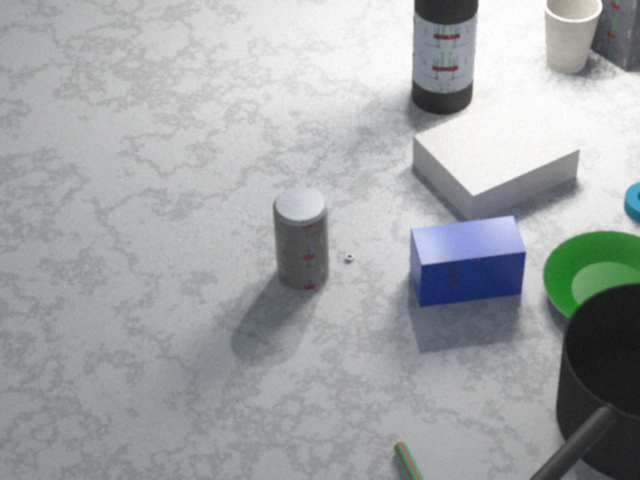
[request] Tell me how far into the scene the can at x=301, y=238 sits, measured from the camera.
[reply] 1.66 m
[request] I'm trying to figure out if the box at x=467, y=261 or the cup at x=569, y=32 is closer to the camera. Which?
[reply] The box
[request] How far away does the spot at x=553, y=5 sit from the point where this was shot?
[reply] 2.01 m
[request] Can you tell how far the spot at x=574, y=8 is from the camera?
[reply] 2.02 m
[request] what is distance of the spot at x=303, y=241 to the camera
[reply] 1.67 m
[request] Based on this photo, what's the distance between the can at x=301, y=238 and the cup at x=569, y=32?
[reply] 0.56 m
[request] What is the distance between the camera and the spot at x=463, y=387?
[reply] 1.62 m
